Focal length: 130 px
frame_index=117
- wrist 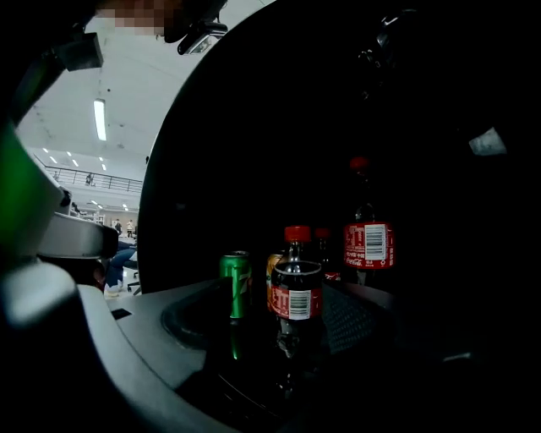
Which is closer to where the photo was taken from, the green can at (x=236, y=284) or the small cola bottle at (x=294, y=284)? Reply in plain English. Looking at the green can at (x=236, y=284) and the small cola bottle at (x=294, y=284), the camera sits closer to the small cola bottle.
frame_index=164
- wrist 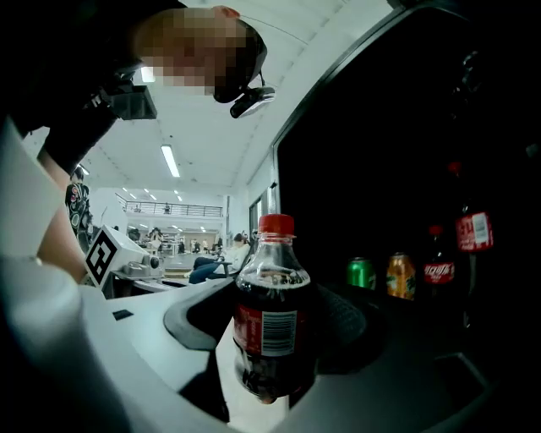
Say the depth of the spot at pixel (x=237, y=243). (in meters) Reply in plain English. The spot at pixel (x=237, y=243) is at a depth of 1.965m.
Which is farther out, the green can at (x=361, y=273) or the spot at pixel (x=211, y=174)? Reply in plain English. In terms of distance to the camera, between the green can at (x=361, y=273) and the spot at pixel (x=211, y=174) the larger belongs to the spot at pixel (x=211, y=174).
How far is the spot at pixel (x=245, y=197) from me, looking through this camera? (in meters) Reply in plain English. By my estimate, the spot at pixel (x=245, y=197) is 3.410m from the camera.
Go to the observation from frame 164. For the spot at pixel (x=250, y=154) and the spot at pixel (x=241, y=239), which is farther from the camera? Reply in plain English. Out of the spot at pixel (x=250, y=154) and the spot at pixel (x=241, y=239), the one further from the camera is the spot at pixel (x=250, y=154).
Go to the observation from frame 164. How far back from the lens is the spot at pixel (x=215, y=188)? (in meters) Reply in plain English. Looking through the camera, the spot at pixel (x=215, y=188) is about 3.797m away.
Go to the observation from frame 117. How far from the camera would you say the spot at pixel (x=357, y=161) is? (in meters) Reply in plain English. Along the camera's viewing axis, the spot at pixel (x=357, y=161) is 0.122m out.
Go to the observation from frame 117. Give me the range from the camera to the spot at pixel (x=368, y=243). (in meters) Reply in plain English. The camera sees the spot at pixel (x=368, y=243) at a depth of 0.107m.
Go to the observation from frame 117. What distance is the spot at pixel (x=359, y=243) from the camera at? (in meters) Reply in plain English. The camera's distance to the spot at pixel (x=359, y=243) comes out to 0.114m.
